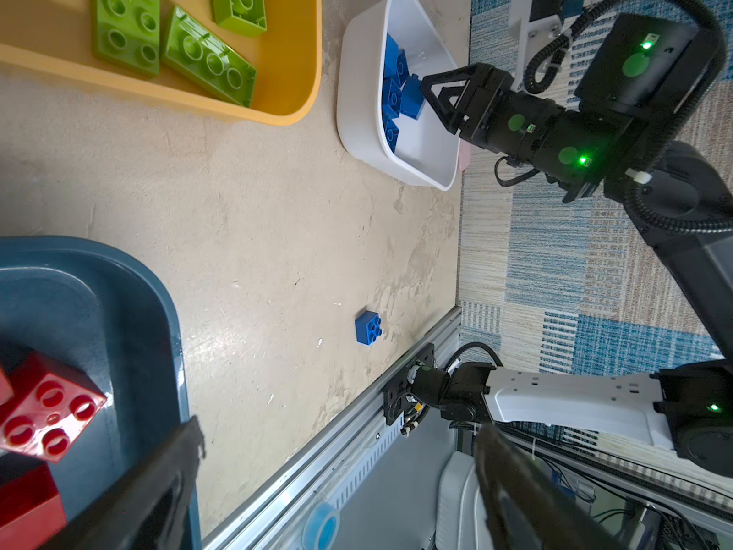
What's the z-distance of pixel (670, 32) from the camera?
9.4 in

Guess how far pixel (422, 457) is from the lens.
26.3 in

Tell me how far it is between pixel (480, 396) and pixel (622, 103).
14.9 in

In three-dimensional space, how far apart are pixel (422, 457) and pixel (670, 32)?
27.0 in

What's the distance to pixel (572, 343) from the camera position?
27.6 in

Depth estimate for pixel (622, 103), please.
10.5 in

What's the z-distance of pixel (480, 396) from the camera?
19.2 in

